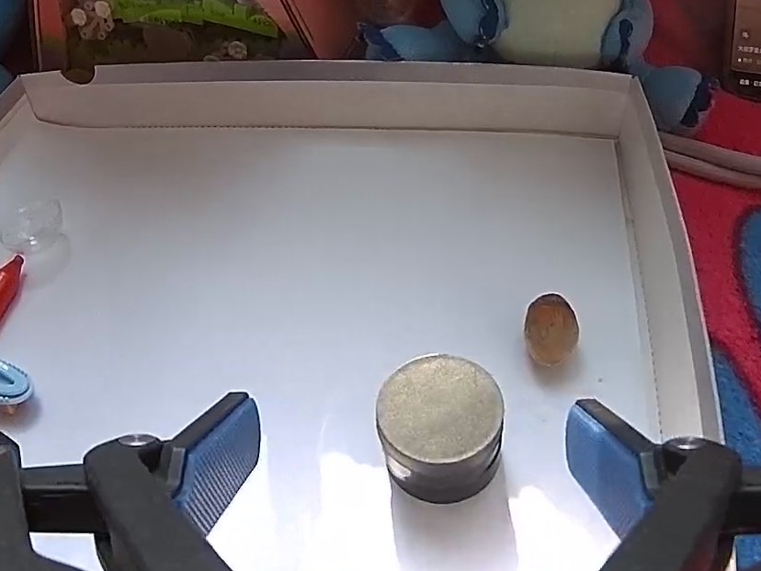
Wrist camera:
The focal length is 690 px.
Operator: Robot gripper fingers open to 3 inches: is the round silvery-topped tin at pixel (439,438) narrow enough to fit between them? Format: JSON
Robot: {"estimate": true}
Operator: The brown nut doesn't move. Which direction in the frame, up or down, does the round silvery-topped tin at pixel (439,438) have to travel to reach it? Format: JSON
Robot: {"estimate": "up"}
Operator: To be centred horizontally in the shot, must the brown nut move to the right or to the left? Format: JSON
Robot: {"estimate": "left"}
